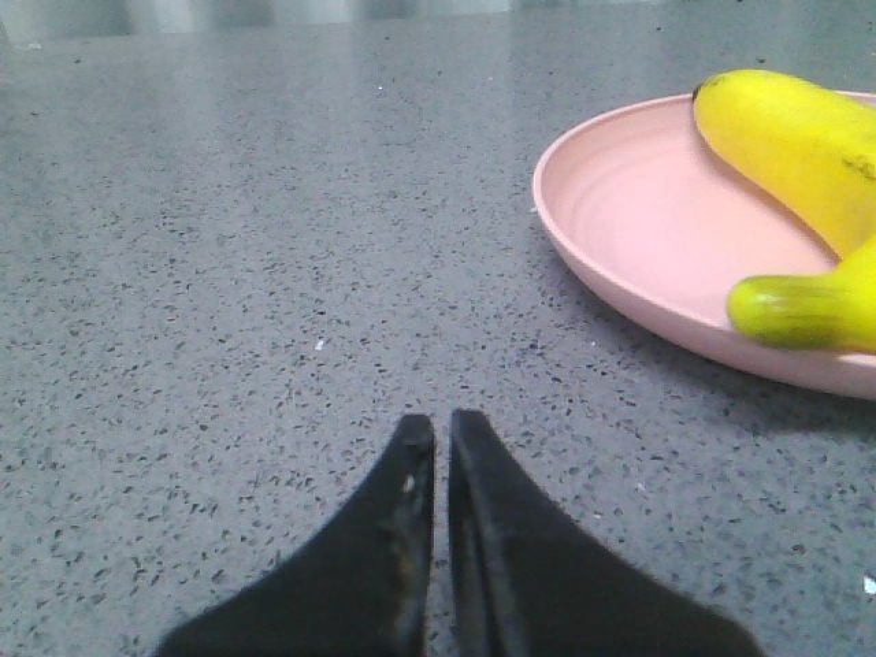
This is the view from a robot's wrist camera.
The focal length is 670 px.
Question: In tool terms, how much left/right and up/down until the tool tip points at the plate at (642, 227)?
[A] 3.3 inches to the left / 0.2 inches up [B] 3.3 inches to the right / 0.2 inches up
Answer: B

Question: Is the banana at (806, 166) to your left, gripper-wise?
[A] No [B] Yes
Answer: A

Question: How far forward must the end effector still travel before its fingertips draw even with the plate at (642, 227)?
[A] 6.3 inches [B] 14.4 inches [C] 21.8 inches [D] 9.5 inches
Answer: A

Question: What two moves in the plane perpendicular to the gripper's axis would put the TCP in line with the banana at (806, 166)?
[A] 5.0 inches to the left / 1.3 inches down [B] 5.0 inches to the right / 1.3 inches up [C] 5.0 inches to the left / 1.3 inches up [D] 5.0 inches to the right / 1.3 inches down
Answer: B

